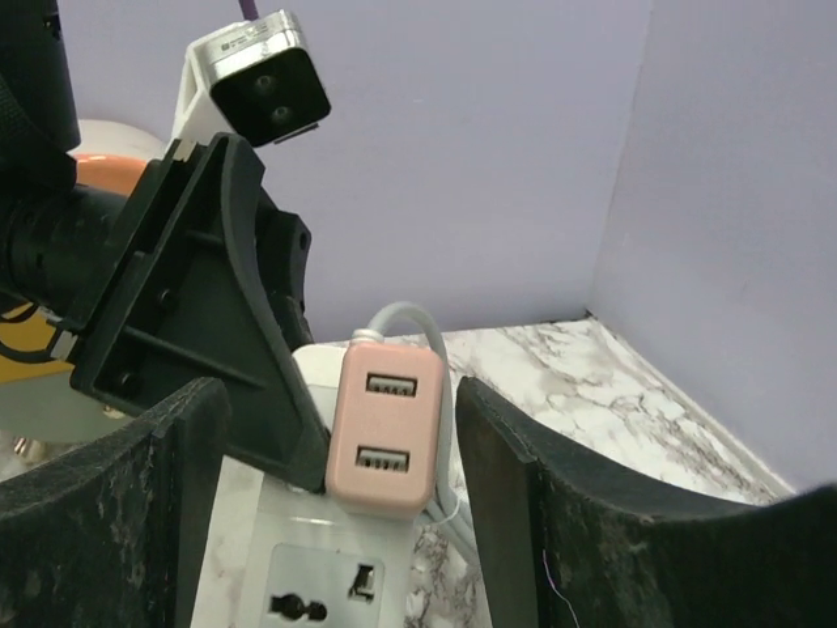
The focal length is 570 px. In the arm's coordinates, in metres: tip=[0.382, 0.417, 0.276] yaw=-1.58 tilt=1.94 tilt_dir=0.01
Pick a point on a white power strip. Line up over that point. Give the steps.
White power strip: pixel (330, 556)
Spot straight below the gripper: (335, 478)
Gap right in the image ≈ -0.001 m
Gap up in the image ≈ -0.010 m
Image right, in the arm's axes = (cos(yaw), sin(yaw)) = (cos(-1.58), sin(-1.58)) = (-0.009, -1.000)
Image up, in the arm's axes = (-sin(yaw), cos(yaw)) = (1.000, -0.009)
Move = gap right × image right + gap up × image up = -0.001 × (-0.009, -1.000) + (-0.010) × (1.000, -0.009) = (-0.010, 0.001) m
Target = tip + move = (0.382, 0.417) + (-0.010, 0.001) = (0.372, 0.418) m
Length of the move = √((-0.010)² + 0.001²) = 0.010 m
Already lined up (within 0.02 m)? 0.010 < 0.02, so yes
